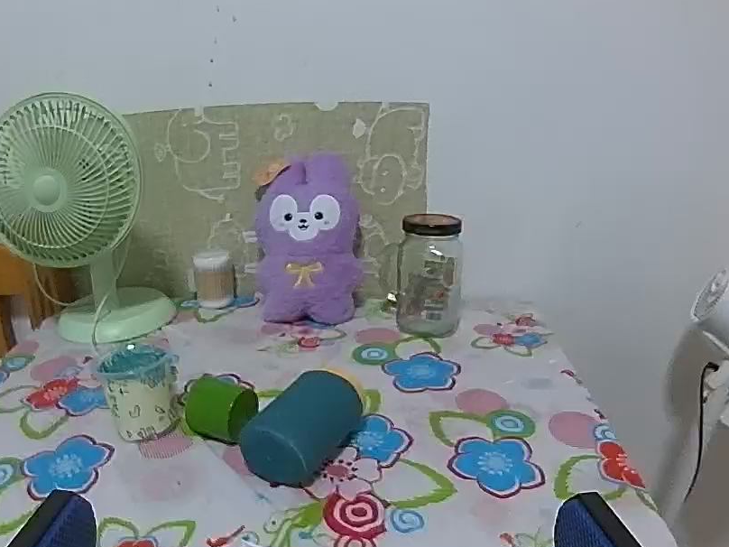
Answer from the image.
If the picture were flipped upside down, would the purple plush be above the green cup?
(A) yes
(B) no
(B)
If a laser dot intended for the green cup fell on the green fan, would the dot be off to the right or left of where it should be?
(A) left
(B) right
(A)
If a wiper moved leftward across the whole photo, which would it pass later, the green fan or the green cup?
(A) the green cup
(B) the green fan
(B)
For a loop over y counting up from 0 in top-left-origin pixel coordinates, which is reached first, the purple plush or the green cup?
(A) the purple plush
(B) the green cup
(A)
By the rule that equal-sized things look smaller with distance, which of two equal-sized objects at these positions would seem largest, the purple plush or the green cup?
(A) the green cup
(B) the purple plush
(A)
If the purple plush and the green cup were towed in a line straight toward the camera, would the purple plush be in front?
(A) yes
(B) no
(B)
